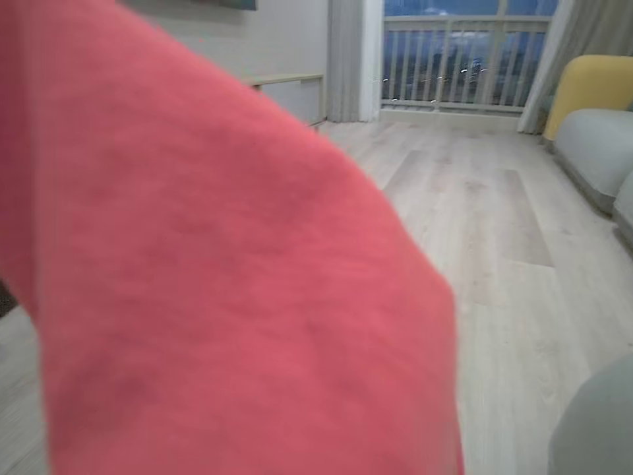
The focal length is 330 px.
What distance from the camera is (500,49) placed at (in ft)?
11.18

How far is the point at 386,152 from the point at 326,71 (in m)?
1.45

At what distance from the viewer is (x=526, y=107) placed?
3.27 meters

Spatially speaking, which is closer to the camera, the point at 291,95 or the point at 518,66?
the point at 291,95

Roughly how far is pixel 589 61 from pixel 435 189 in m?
1.63

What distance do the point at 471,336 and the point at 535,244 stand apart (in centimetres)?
67.2

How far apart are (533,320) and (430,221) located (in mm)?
657

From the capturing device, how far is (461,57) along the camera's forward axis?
3.54 metres

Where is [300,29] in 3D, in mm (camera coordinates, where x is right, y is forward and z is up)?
(-138, 2810, 1790)

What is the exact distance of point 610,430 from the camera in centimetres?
34.6

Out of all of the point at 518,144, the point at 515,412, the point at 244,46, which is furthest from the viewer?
the point at 518,144

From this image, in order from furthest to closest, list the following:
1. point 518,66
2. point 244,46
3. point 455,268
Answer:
point 518,66 > point 244,46 > point 455,268

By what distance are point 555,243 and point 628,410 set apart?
1.14 m

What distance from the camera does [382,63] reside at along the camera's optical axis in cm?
359.6

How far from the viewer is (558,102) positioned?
246.1 cm

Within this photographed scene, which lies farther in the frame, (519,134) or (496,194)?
(519,134)

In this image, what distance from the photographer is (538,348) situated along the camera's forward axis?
81.3cm

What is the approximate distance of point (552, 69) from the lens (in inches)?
119.79

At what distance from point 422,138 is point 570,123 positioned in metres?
1.18

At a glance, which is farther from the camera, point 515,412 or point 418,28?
point 418,28

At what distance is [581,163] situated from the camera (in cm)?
177.0

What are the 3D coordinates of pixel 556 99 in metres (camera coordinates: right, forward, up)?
(1.893, 2.499, 1.084)

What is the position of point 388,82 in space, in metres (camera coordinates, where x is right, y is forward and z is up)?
(0.841, 3.790, 1.797)
